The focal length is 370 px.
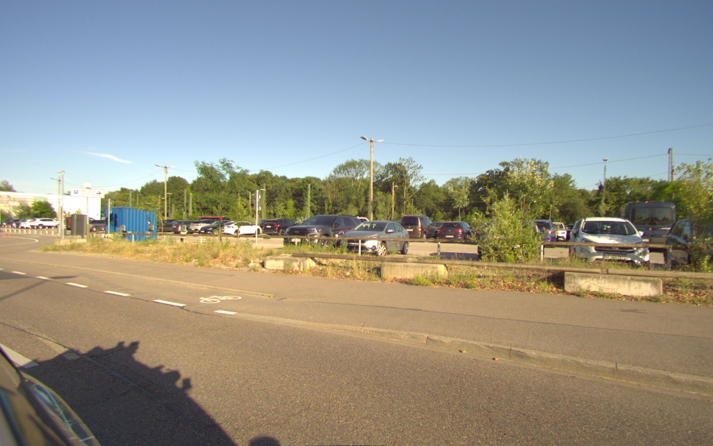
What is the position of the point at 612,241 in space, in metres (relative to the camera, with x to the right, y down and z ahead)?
(6.87, 0.50, 9.72)

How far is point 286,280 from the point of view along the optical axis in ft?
33.0

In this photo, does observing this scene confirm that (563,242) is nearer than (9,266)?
Yes

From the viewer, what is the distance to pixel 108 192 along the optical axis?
69.4 ft

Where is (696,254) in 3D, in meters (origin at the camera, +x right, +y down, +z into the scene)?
(9.32, 0.87, 10.00)

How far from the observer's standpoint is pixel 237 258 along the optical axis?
45.1 feet

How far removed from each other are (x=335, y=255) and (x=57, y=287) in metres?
7.68

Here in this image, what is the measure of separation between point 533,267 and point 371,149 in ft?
81.3

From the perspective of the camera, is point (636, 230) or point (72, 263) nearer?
point (636, 230)

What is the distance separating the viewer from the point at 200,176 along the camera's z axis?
17.0m

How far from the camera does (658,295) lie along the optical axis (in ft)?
21.9

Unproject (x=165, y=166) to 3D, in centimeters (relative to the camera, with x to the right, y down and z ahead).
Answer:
(-2377, -690, 4743)

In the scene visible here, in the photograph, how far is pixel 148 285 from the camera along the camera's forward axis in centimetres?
992

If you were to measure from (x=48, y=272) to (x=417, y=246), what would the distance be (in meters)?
16.9

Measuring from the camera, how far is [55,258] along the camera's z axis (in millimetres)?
17576

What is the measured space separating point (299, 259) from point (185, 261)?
217 inches

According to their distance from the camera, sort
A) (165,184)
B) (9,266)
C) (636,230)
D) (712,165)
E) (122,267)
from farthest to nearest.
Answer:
(165,184)
(9,266)
(122,267)
(636,230)
(712,165)

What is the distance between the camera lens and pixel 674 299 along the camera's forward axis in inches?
256

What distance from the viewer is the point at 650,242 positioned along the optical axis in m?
9.31

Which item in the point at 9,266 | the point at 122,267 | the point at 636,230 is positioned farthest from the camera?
the point at 9,266

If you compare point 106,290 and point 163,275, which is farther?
point 163,275

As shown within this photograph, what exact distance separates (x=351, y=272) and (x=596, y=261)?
6.04 metres

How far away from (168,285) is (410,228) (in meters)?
17.8
